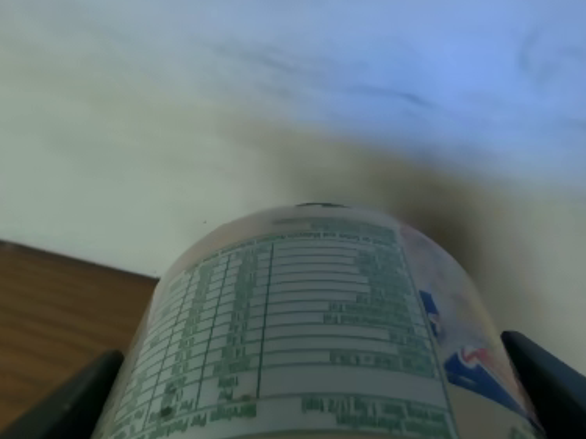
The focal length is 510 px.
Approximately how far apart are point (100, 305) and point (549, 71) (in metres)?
0.22

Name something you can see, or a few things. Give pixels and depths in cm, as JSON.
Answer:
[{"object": "pale cylindrical container", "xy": [307, 338], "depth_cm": 6.3}]

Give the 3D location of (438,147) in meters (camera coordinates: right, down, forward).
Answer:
(0.046, -0.023, 0.159)

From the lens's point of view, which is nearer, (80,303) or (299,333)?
(299,333)

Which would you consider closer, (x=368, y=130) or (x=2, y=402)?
(x=368, y=130)

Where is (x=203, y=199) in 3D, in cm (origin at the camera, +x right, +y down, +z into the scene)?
(-3.6, -0.8, 20.4)

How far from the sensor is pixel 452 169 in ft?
0.54

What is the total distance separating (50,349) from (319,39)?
0.19 m

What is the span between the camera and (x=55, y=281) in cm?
25.8

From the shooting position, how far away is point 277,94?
15.8 centimetres

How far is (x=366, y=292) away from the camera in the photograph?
0.07m

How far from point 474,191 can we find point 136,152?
0.12 meters

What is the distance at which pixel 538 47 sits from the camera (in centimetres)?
12.8

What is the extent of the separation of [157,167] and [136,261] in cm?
7.3

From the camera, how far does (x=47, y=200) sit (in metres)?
0.23

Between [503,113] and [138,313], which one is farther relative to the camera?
[138,313]

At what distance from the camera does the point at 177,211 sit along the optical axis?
215mm

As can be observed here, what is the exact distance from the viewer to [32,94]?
0.600ft
